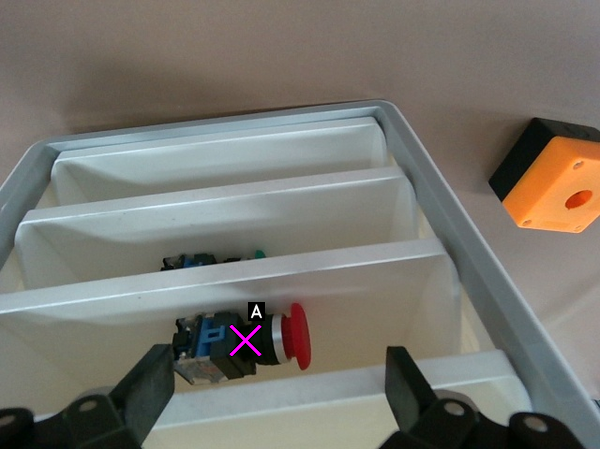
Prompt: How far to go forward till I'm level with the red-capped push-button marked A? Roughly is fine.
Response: 4 centimetres

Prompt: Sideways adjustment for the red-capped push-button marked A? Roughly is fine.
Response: 2 centimetres to the left

